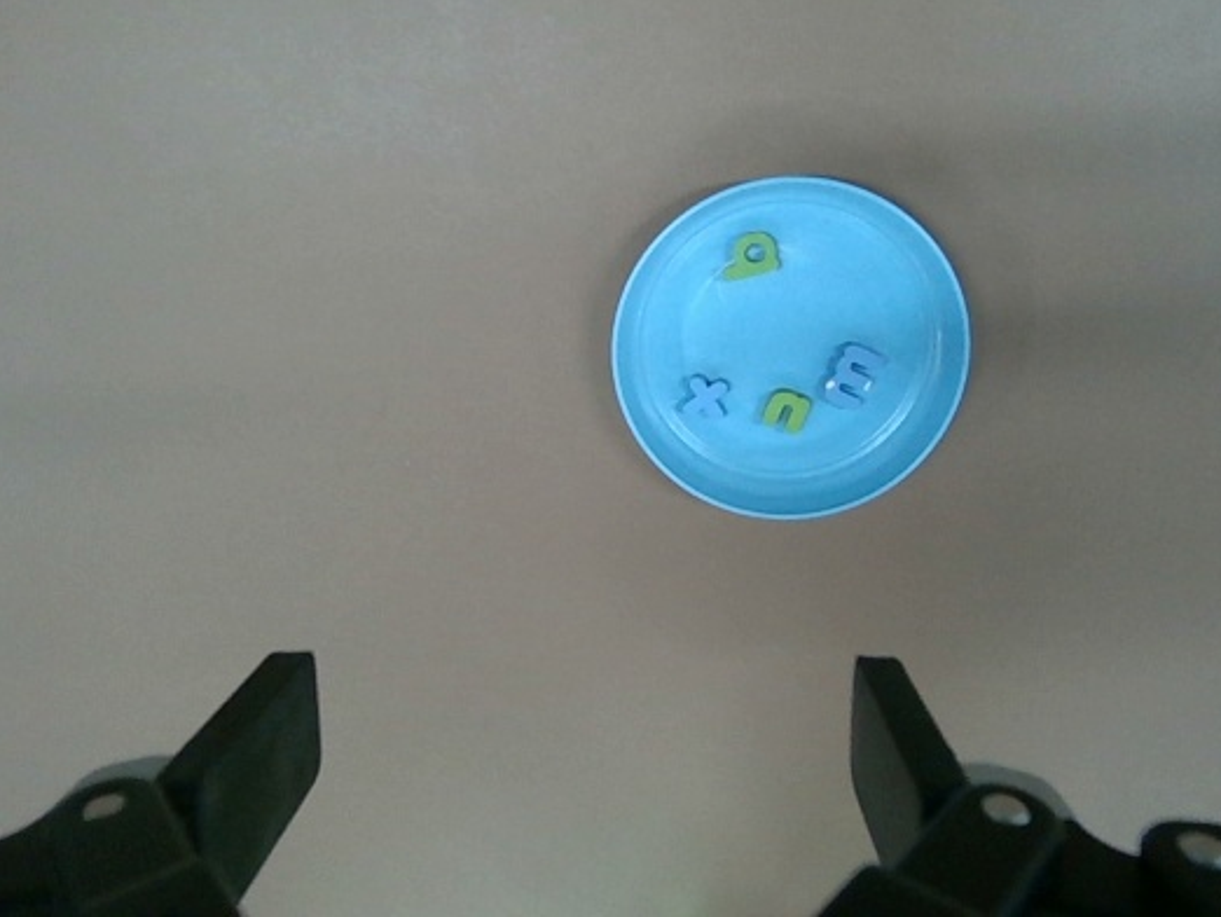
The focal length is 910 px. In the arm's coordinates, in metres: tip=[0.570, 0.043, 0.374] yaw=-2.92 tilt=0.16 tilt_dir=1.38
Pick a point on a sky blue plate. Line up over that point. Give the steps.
Sky blue plate: pixel (791, 338)
Where the gripper would land: (665, 320)
Offset right in the picture ≈ 0.073 m
Offset up in the picture ≈ -0.011 m
Picture right, in the arm's axes = (cos(yaw), sin(yaw)) = (cos(-2.92), sin(-2.92)) = (-0.976, -0.220)
Picture up, in the arm's axes = (-sin(yaw), cos(yaw)) = (0.220, -0.976)
Move = offset right × picture right + offset up × picture up = 0.073 × (-0.976, -0.220) + (-0.011) × (0.220, -0.976) = (-0.074, -0.005) m
New position = tip + move = (0.570, 0.043) + (-0.074, -0.005) = (0.496, 0.038) m
Length of the move = √((-0.074)² + (-0.005)²) = 0.074 m
Lined up before the move (within 0.02 m)? 0.074 ≥ 0.02, so no
